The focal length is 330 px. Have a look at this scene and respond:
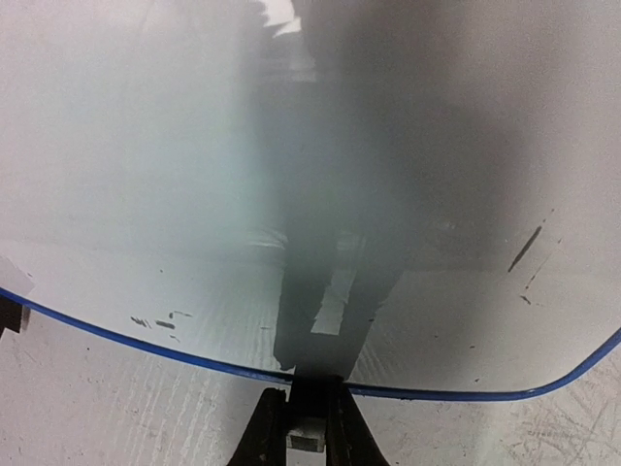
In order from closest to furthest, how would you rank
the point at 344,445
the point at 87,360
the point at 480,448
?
the point at 344,445, the point at 480,448, the point at 87,360

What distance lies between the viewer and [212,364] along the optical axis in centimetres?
12.1

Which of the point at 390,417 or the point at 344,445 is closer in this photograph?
the point at 344,445

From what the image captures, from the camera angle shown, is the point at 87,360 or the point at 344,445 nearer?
the point at 344,445

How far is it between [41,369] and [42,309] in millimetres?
32

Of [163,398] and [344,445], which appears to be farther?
[163,398]

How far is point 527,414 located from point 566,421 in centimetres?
2.5

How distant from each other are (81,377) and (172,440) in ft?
0.179

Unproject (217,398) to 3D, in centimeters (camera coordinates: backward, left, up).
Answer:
(-11.9, 3.4, -6.5)

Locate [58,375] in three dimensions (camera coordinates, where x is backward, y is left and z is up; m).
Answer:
(-0.125, 0.121, -0.069)

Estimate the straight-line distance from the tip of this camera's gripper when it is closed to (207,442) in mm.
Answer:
56

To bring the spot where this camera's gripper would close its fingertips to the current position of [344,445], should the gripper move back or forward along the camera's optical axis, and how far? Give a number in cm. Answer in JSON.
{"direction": "back", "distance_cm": 3.1}

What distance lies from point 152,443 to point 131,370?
3.4 cm

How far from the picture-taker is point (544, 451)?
0.099 m

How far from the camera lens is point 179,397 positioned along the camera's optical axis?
0.120 meters

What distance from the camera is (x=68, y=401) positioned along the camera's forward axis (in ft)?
0.398

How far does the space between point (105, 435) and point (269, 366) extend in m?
0.091

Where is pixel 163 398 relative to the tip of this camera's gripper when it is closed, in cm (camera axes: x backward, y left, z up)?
(-2.6, 6.1, -1.7)

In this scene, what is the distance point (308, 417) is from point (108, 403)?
99 mm

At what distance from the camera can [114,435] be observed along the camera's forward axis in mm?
116

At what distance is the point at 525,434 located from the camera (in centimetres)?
10.3

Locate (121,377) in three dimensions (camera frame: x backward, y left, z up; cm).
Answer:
(-12.4, 8.0, -6.3)

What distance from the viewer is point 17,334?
0.435 feet

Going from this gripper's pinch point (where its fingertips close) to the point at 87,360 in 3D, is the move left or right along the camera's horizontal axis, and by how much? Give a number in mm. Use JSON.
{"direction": "left", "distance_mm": 103}

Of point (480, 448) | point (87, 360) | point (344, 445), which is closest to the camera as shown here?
point (344, 445)

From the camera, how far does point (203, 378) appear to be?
0.400 ft

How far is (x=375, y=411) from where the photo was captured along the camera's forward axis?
113 millimetres
